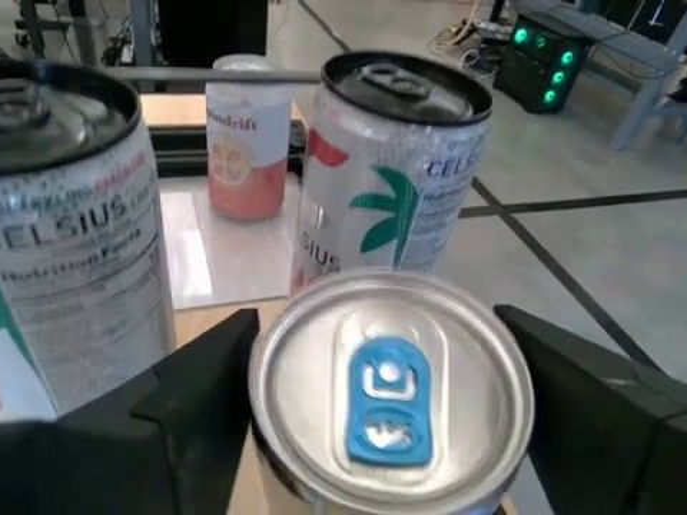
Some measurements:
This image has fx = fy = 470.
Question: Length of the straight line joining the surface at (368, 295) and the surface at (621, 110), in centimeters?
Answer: About 386 centimeters.

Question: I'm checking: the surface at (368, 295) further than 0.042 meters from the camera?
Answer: Yes

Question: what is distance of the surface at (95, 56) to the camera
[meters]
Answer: I'd estimate 2.41 meters.

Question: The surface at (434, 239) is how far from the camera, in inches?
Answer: Maybe 6 inches.

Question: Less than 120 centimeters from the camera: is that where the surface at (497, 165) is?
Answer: No

